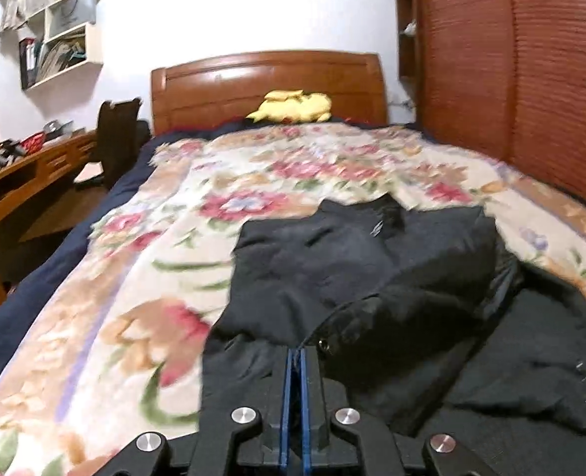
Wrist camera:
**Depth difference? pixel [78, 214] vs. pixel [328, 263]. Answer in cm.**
56.7

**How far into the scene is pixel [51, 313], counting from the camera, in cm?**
35.2

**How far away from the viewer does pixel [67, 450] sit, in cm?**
17.0

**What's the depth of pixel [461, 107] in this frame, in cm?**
121.0

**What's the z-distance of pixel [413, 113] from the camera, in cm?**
189.9

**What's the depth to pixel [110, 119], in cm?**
94.2

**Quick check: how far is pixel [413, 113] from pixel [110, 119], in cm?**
179.3

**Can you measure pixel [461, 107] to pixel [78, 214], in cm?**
165.0

